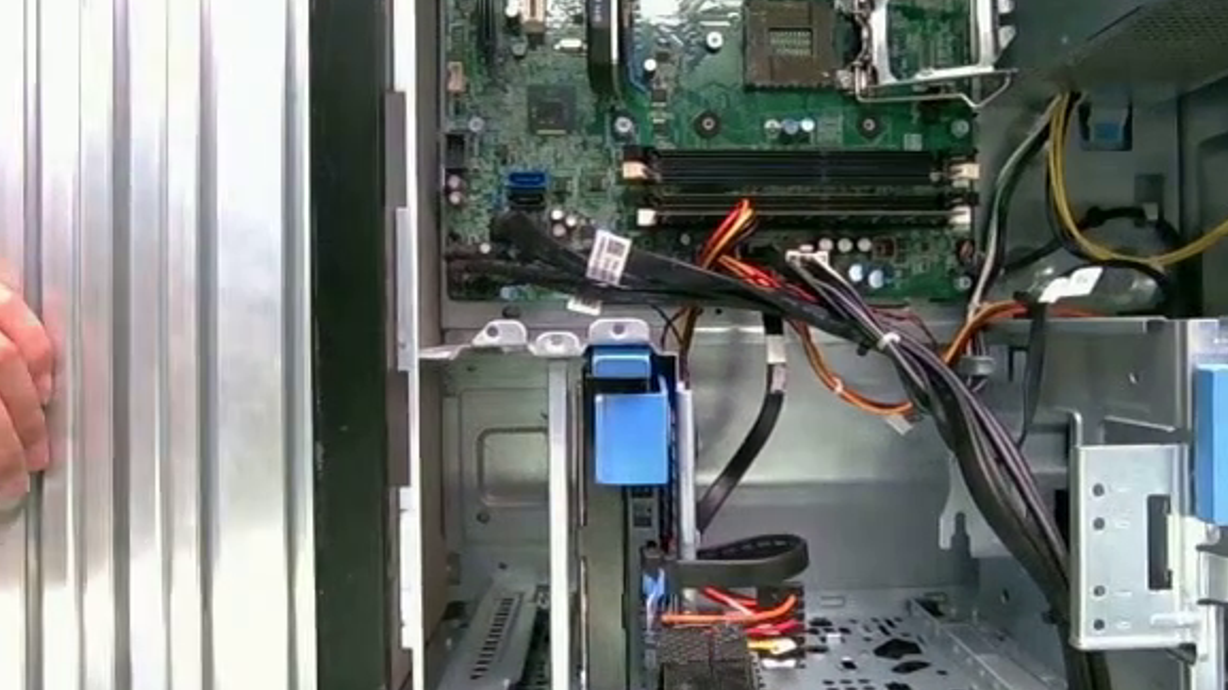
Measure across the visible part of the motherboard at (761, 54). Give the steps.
Actual size ≈ 24.4 cm
Opposite edges: (446, 52), (993, 56)
Size in pixels = √((993 − 446)² + (56 − 52)²) = 547 px
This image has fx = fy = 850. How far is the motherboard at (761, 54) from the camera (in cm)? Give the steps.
Distance = focal length × actual size ÷ size in pixels = 850 × 24.4 ÷ 547 = 37.9 cm
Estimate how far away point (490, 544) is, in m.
0.395
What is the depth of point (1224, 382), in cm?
24.1
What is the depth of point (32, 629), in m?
0.390
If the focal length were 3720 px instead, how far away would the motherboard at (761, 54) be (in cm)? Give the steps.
Distance = focal length × actual size ÷ size in pixels = 3720 × 24.4 ÷ 547 = 165.9 cm
